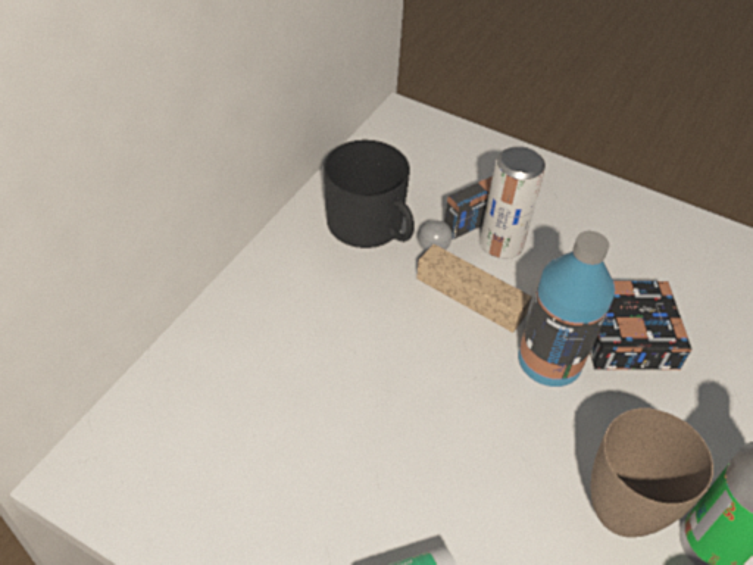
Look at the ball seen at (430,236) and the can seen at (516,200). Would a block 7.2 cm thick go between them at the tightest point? no
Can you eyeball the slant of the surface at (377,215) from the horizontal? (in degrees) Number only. 88
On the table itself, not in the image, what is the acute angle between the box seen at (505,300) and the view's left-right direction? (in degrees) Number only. 36
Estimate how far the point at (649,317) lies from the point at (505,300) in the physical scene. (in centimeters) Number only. 15.3
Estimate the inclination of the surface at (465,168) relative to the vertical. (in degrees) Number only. 90
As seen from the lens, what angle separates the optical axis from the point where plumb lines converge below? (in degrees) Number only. 41
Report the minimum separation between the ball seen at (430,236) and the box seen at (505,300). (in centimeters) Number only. 0.6
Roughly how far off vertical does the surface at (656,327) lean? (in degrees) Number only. 90
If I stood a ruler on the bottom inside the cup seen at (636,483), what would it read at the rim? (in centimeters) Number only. 10.1
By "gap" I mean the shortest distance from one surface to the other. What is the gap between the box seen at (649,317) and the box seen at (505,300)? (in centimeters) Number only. 6.1
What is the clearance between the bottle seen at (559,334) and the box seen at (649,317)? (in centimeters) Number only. 1.0
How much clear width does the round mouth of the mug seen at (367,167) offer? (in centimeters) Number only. 9.5
